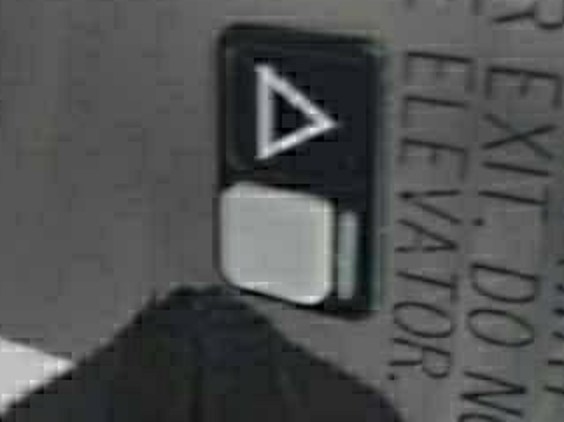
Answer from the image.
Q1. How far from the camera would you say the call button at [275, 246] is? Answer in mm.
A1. 231

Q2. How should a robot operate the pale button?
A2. Push it straight in with a closed fingertip, using light force, then back away.

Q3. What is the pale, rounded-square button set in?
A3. a black panel

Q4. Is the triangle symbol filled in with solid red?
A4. No, it is only a white outline.

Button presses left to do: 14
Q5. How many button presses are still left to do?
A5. 14 presses

